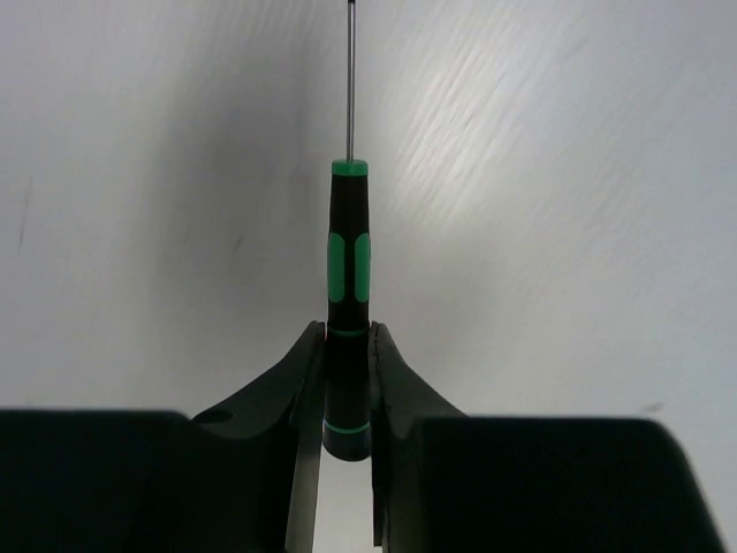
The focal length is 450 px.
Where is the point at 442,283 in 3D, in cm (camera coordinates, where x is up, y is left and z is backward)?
(0.0, -3.4, -20.9)

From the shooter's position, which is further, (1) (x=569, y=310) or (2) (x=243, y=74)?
(1) (x=569, y=310)

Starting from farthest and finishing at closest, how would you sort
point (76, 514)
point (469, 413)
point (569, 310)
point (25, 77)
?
point (469, 413) > point (569, 310) > point (25, 77) > point (76, 514)

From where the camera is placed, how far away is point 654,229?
0.658 feet

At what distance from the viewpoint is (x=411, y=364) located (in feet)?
0.735

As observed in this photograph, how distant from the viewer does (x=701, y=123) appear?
0.184 m

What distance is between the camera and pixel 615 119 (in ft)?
0.602

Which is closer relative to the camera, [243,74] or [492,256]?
[243,74]

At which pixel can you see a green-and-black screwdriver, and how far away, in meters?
(348, 247), 0.123 meters

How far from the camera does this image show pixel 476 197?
19.4cm

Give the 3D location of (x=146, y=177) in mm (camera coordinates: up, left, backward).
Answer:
(45, 94, -189)

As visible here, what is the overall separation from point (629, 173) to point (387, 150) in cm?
10.4

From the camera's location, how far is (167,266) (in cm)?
20.4

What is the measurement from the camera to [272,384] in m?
0.093

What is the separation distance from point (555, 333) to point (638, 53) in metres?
0.124

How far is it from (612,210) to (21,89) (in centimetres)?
24.9

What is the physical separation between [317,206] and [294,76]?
2.05 inches

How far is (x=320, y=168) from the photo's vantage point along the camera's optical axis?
189 millimetres
